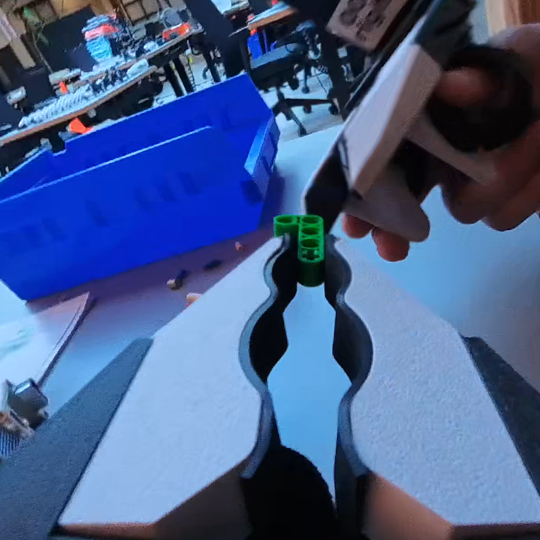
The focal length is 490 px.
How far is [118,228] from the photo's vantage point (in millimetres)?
467

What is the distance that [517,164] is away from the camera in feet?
0.72

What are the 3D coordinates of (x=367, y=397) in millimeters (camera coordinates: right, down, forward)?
(17, 22, 81)

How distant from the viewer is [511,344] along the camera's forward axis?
8.99 inches

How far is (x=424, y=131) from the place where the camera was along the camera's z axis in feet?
0.57

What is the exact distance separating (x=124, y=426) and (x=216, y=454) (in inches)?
0.65

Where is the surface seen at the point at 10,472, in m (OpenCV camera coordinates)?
(-0.037, 0.029, 0.073)

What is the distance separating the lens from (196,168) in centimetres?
42.3

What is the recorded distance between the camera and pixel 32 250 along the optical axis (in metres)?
0.49

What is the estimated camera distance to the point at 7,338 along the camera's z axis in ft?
1.52

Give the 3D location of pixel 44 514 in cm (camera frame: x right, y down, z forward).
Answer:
(-2.9, 3.2, 6.7)

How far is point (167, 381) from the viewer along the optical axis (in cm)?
8.8

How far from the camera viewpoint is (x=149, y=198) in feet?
1.46
